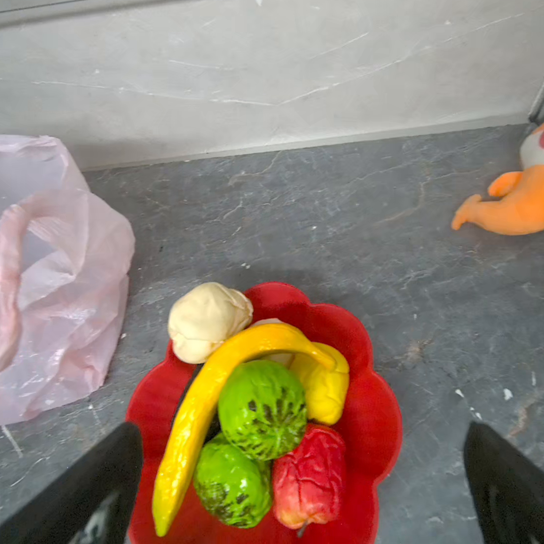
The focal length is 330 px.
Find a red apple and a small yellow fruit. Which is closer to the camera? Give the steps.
Red apple: at (308, 479), depth ≈ 26.2 cm
Small yellow fruit: at (324, 383), depth ≈ 29.8 cm
Compare the depths: 26.2 < 29.8
Closer: red apple
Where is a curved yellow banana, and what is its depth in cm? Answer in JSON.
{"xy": [210, 399], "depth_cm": 28.4}
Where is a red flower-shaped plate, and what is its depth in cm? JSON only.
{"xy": [375, 414], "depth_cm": 31.0}
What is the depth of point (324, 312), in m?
0.358
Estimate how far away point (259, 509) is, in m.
0.269
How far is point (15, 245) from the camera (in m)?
0.206
